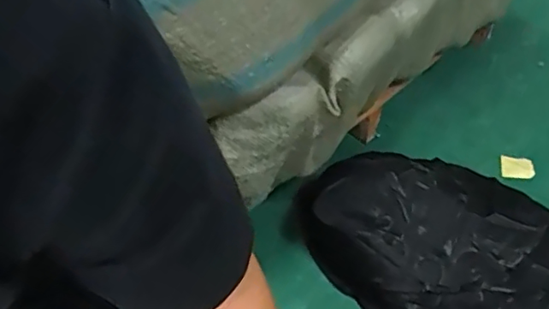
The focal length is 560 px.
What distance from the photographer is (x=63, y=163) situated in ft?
0.742

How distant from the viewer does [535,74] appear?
4.391 ft

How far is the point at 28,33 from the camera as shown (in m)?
0.198

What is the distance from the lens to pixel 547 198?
105.7 cm

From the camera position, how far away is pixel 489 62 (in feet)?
4.454

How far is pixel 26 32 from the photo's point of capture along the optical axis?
0.649ft

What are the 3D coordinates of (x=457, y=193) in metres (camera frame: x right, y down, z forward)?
(0.334, 0.068, 0.975)

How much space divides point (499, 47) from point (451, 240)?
0.661 m

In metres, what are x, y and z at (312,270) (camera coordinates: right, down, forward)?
(0.071, 0.210, 1.008)

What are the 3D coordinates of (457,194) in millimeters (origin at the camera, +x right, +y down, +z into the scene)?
(332, 72, 975)

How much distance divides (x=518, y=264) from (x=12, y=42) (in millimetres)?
880

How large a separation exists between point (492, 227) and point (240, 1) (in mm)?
582

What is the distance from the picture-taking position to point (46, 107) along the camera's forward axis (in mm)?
209

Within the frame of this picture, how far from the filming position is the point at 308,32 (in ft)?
2.455

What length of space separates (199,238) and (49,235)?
84mm

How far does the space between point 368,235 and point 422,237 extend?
0.108 m

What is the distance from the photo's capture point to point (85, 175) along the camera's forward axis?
235 mm
